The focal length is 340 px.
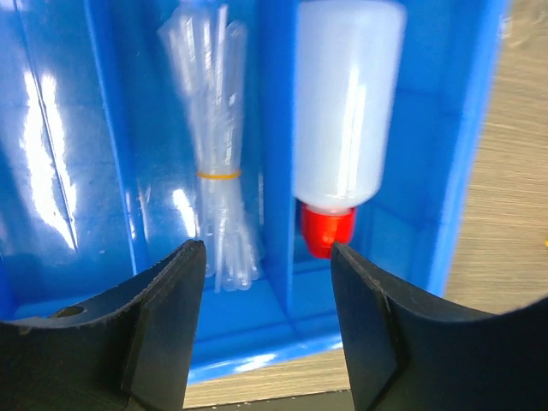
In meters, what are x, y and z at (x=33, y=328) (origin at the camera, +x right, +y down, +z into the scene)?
(-0.031, 0.016, 0.043)

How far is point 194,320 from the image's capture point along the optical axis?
0.13 m

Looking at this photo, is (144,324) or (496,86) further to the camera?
(496,86)

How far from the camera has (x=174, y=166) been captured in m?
0.21

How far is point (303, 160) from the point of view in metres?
0.18

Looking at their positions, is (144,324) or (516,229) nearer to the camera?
(144,324)

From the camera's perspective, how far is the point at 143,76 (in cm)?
18.7

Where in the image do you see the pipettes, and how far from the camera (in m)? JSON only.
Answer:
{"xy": [218, 180], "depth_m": 0.190}

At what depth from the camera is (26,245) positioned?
0.660 feet

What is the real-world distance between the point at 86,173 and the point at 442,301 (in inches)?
7.77

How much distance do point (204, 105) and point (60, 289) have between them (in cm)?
15.3

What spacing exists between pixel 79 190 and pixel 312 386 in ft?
0.89

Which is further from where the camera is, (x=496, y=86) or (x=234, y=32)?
(x=496, y=86)

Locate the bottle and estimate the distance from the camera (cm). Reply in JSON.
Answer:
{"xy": [347, 111], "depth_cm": 17.1}

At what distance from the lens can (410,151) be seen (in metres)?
0.20

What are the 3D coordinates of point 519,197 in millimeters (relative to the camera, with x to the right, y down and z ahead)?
(233, -10, 316)

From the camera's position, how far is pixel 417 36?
0.18m

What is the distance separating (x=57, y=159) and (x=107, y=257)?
0.220ft

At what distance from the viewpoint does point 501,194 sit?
30.8cm
